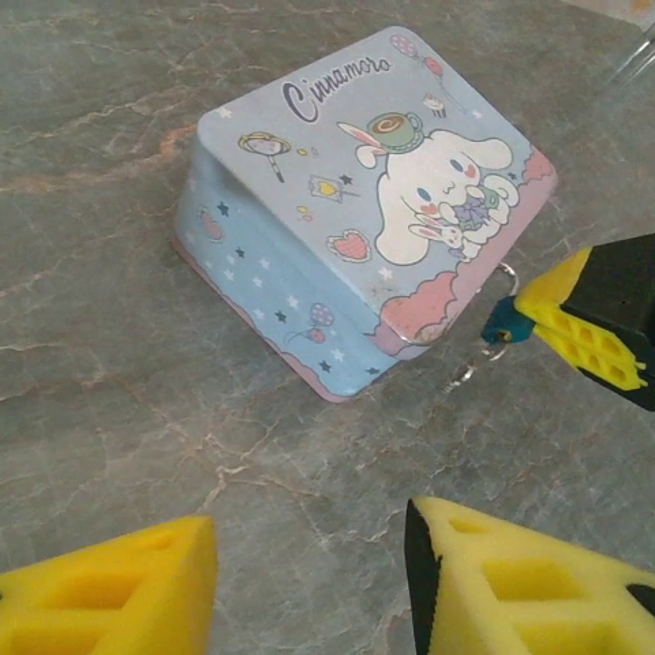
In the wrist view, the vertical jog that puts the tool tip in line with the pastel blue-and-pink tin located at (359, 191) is 2.5cm up.
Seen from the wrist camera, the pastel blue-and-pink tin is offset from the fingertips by 2.0cm to the right.
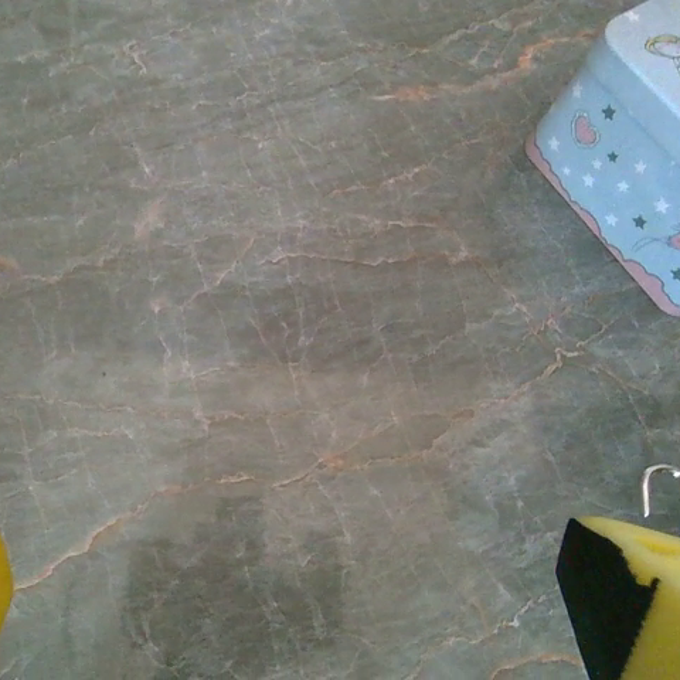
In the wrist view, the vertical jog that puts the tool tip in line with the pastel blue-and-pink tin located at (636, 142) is 4.5cm up.
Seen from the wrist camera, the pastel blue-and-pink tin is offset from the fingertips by 15.6cm to the right.
